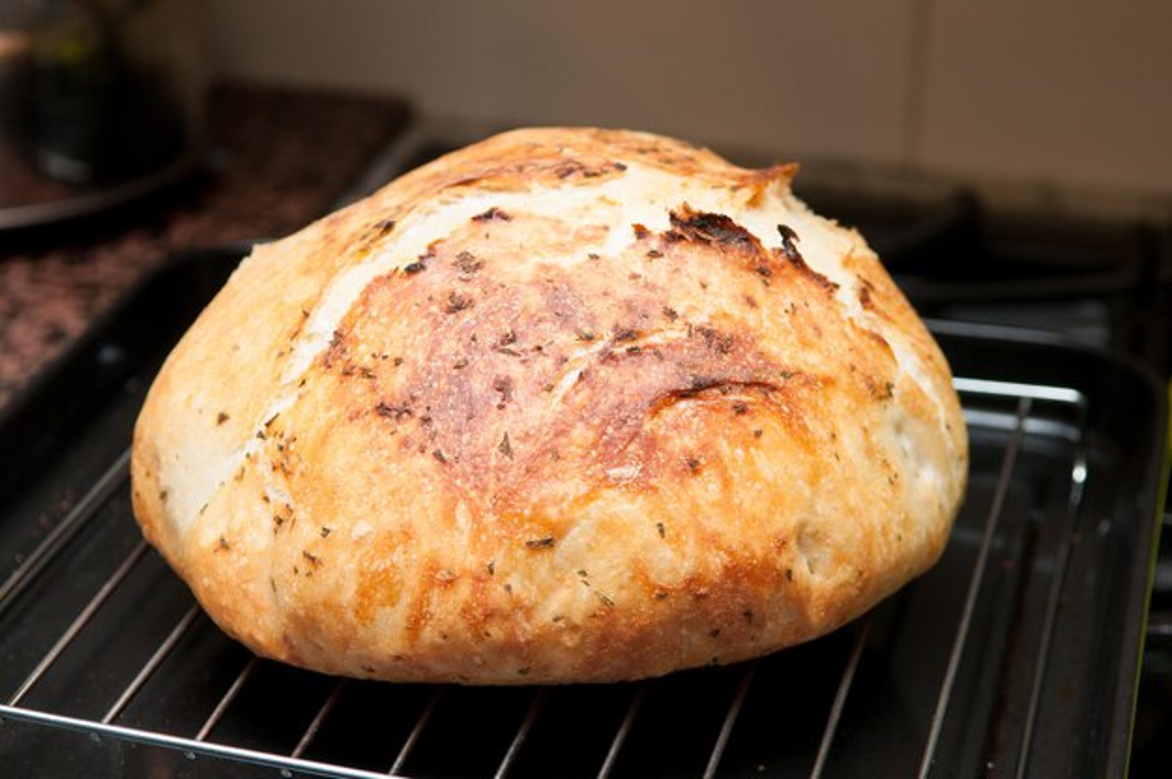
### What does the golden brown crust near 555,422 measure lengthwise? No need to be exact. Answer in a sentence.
It comes to about 230 millimeters.

